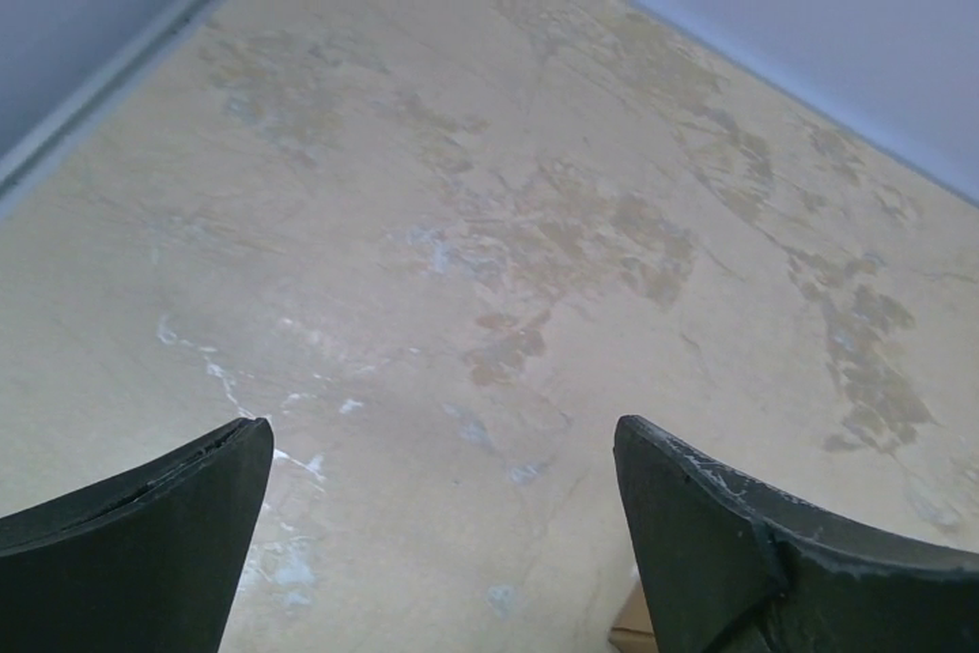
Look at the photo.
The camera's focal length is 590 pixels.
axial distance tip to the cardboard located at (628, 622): 19mm
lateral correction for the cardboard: right
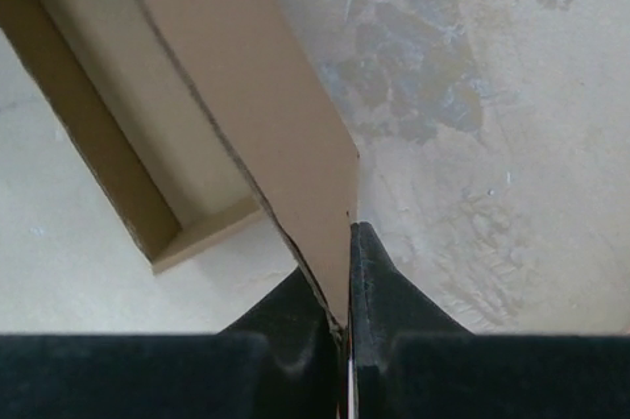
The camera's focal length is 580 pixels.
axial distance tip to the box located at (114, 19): 137mm
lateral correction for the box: left
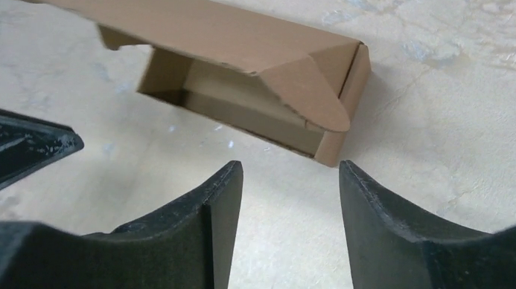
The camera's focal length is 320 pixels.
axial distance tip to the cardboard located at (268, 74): 7mm
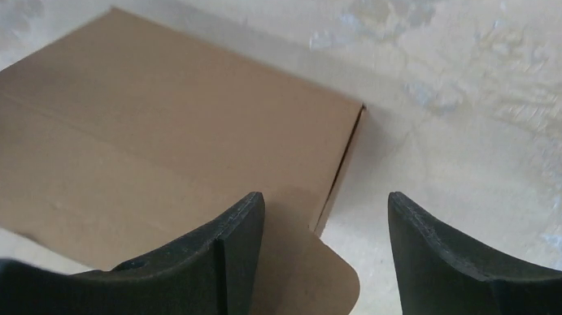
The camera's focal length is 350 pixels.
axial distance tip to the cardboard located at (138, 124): 41mm
